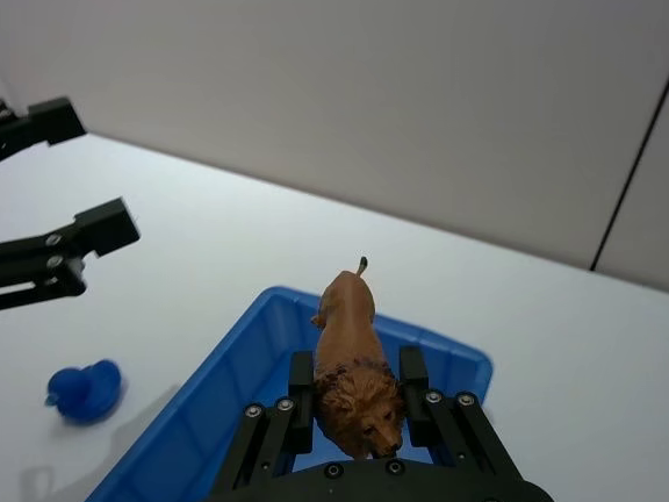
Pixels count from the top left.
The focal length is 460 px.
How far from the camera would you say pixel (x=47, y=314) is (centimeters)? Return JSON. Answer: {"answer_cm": 46.1}
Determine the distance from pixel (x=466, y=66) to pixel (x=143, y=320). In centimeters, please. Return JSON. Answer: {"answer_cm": 39.1}
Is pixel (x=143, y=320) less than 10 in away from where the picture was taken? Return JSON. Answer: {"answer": false}
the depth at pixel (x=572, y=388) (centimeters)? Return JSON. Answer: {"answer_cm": 36.5}
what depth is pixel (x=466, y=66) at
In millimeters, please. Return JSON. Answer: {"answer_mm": 421}
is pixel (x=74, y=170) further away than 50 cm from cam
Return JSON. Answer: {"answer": true}
